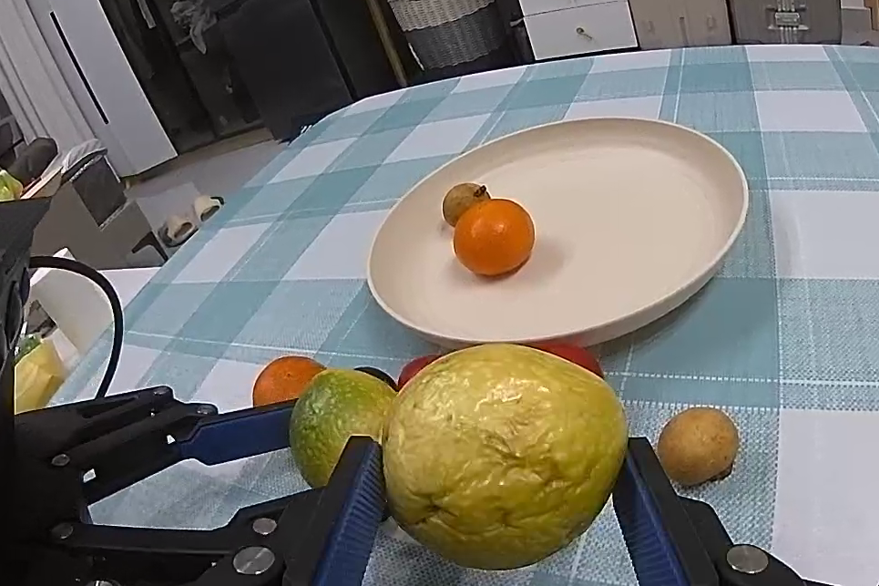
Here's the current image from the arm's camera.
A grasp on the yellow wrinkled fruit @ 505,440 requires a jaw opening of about 0.043 m.
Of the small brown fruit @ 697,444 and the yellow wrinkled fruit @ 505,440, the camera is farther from the small brown fruit.
